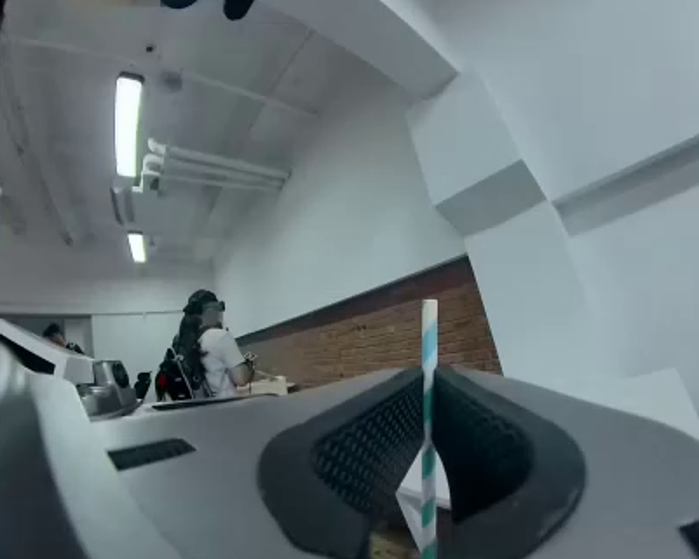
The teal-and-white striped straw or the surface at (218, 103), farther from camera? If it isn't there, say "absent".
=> surface at (218, 103)
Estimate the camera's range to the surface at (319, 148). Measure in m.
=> 2.07
